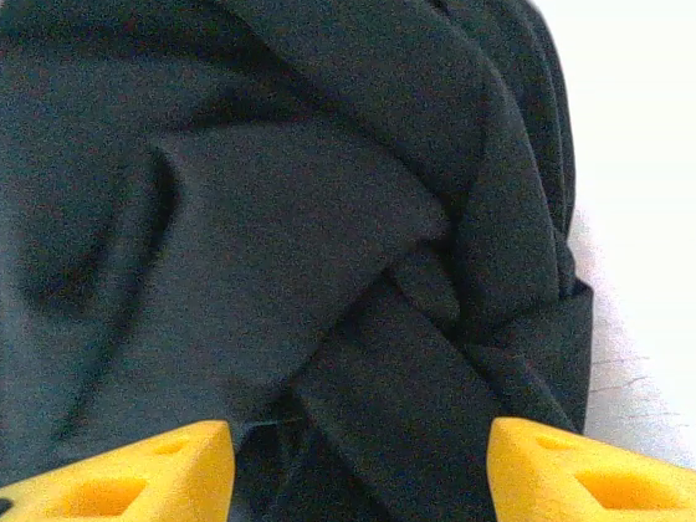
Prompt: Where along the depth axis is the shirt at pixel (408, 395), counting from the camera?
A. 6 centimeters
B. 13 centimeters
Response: B

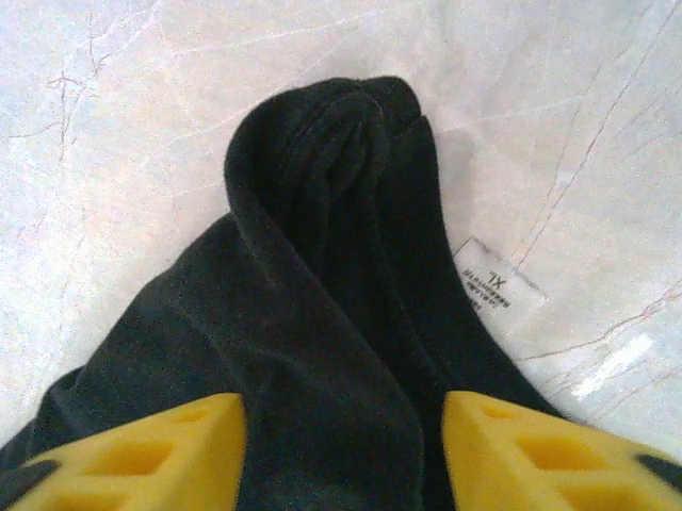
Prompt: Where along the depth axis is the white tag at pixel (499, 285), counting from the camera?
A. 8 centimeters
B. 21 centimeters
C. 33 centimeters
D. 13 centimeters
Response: D

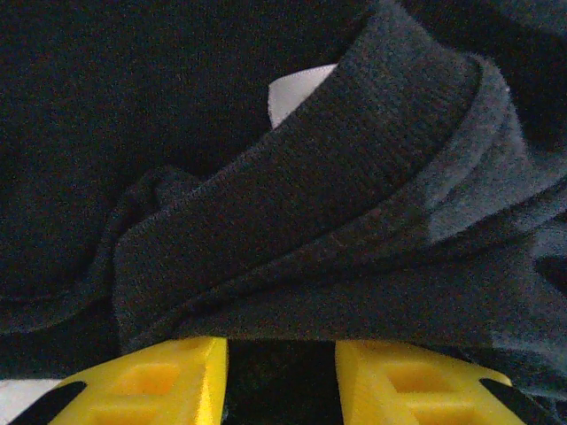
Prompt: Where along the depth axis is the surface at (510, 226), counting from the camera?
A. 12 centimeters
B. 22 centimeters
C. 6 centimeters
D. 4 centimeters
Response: C

